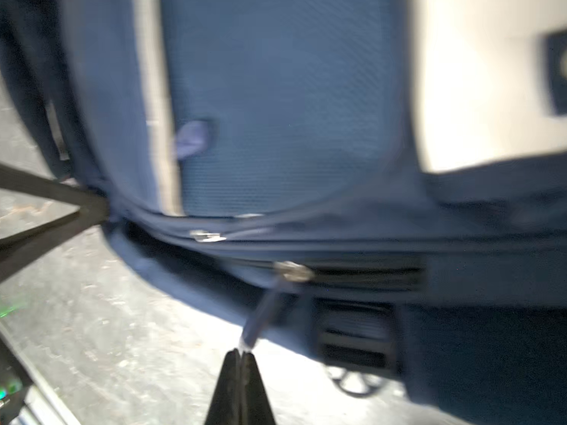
Compute the depth of the point at x=0, y=101 in camera coordinates. (Unit: meters) Reply in plain English. -> About 0.227 m.
quick q: the point at x=143, y=262 farther from cam than the point at x=261, y=165? Write 1 for yes and 0 for no. -> 1
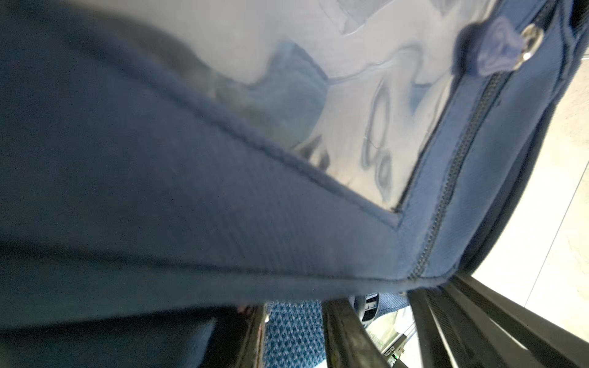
Compute the depth of the point at x=349, y=341 in camera coordinates. (Unit: meters) Reply in plain English. -> About 0.064 m.
quick q: the point at x=512, y=345 farther from cam than the point at x=214, y=341? Write 1 for yes and 0 for no. -> 1
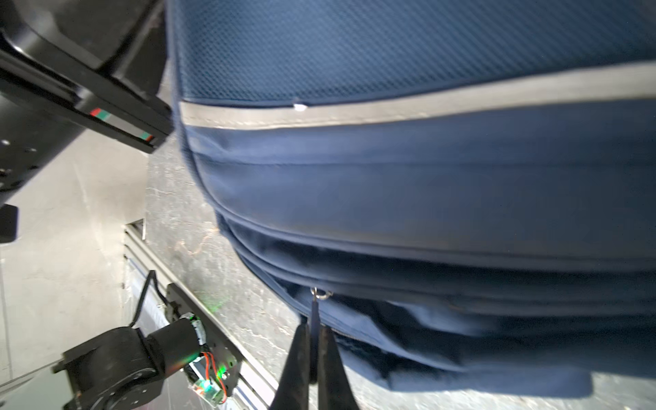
Compute the depth of the point at x=269, y=126 in camera coordinates. (Unit: meters) Reply in plain English. -> About 0.086 m.
quick q: the point at x=438, y=38 farther from cam than the point at x=222, y=85? Write 1 for yes and 0 for no. -> 0
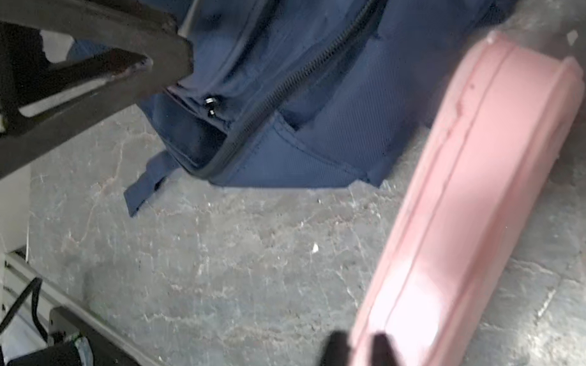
Compute the depth of the point at x=113, y=14 in camera coordinates. (Unit: meters) Reply in plain English. -> About 0.159 m.
quick q: the point at x=11, y=127 farther from cam than the point at x=350, y=310? Write 1 for yes and 0 for no. -> 0
